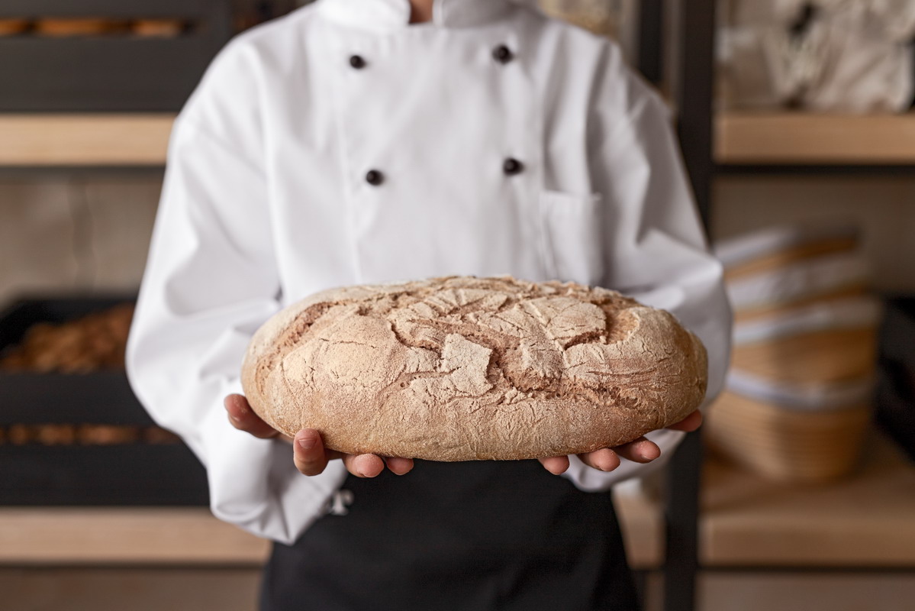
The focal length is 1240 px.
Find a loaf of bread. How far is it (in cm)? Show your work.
Location: (472, 368)
Edges: (242, 372), (703, 368)
Size in pixels = sqrt((703 - 242)^2 + (372 - 368)^2) = 461 px
Real size: about 32.0 cm
Depth = focal length * real size / size in pixels = 1240 * 32.0 / 461 = 86.1 cm
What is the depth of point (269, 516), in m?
1.064
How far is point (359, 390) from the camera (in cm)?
84.7
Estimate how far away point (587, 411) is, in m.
0.844
